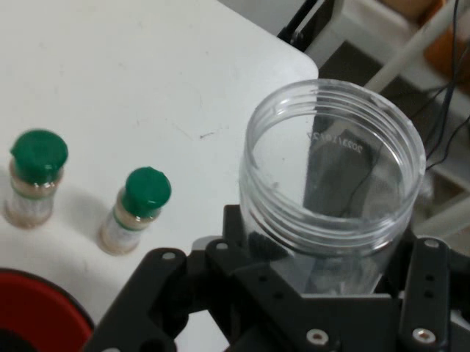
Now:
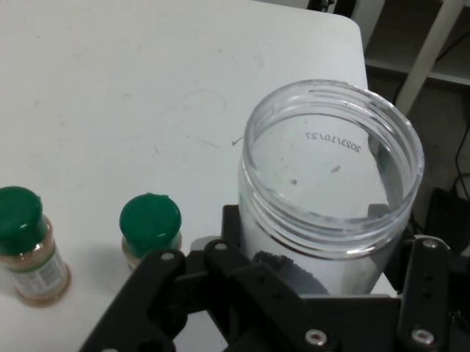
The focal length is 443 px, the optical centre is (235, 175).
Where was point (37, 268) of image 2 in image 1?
[38, 199]
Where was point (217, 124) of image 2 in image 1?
[193, 115]
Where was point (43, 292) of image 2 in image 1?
[33, 218]
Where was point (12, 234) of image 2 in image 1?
[42, 170]
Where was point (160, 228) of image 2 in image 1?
[155, 197]
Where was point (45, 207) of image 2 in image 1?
hidden
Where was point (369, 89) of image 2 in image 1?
hidden
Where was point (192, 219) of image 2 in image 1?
hidden
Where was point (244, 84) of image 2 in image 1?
[221, 88]
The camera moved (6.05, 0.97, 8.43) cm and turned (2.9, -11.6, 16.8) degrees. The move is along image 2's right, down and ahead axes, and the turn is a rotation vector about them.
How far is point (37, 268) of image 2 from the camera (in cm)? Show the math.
Match in image 1: (38, 199)
Lens distortion: small
Without the rotation = (38, 199) rotated by (-2.9, 11.6, -16.8) degrees = (153, 259)
Disparity in x = 153 - 37 = 116 px
Pixels from centre = 153 - 235 = -82 px
Depth = (focal length * move right - pixels from centre * move ahead) / disparity = (443 * 6.05 - (-82) * 8.43) / 116 = (2680.15 - (-691.26)) / 116 = 3371.41 / 116 = 29.1 cm
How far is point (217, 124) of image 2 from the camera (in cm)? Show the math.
Match in image 1: (193, 115)
Lens distortion: small
Without the rotation = (193, 115) rotated by (-2.9, 11.6, -16.8) degrees = (269, 139)
Disparity in x = 269 - 217 = 52 px
Pixels from centre = 269 - 235 = 34 px
Depth = (focal length * move right - pixels from centre * move ahead) / disparity = (443 * 6.05 - 34 * 8.43) / 52 = (2680.15 - 286.62) / 52 = 2393.53 / 52 = 46.0 cm
